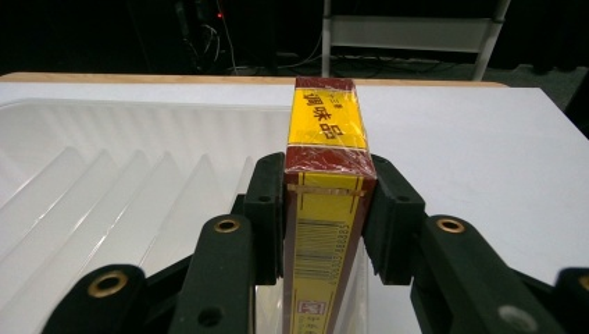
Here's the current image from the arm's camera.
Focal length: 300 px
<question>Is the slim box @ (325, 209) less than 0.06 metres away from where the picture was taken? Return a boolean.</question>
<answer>False</answer>
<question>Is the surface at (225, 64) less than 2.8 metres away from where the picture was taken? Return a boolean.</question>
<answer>True</answer>
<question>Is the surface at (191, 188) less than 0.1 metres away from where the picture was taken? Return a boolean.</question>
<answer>False</answer>
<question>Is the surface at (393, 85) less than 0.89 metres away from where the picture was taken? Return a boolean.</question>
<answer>True</answer>
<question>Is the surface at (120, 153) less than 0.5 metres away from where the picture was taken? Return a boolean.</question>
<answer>True</answer>
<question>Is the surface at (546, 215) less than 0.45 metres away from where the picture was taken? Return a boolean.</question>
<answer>True</answer>
